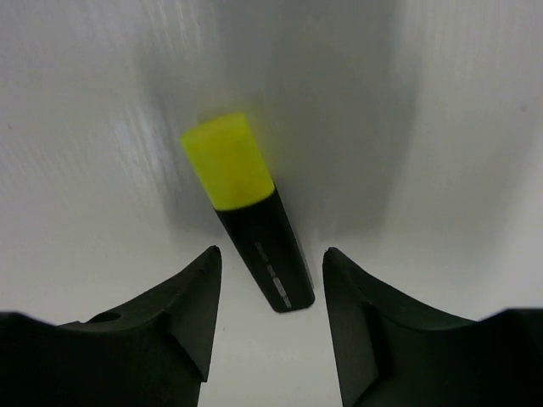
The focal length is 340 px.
Centering the tool tip on the yellow-capped black highlighter seen at <246, 212> calls for a sideways translation of 0.9 cm to the left.
